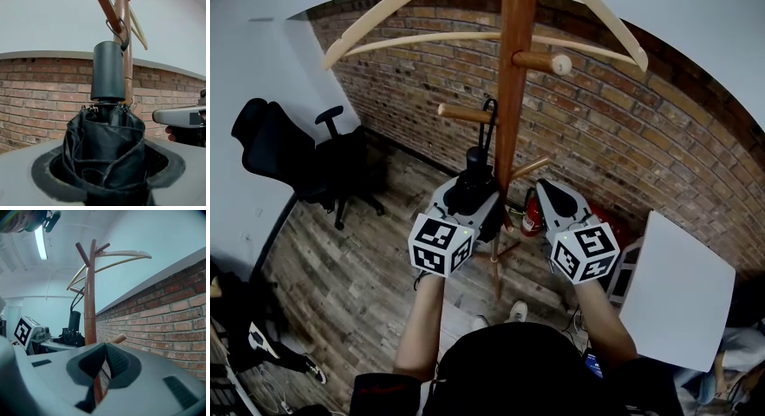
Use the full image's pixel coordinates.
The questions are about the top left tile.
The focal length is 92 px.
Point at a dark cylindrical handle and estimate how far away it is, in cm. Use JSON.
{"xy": [108, 71], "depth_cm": 9.4}
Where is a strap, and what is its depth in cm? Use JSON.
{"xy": [122, 35], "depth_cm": 13.9}
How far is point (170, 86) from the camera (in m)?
0.681
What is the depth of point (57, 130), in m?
0.498
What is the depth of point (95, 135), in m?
0.071
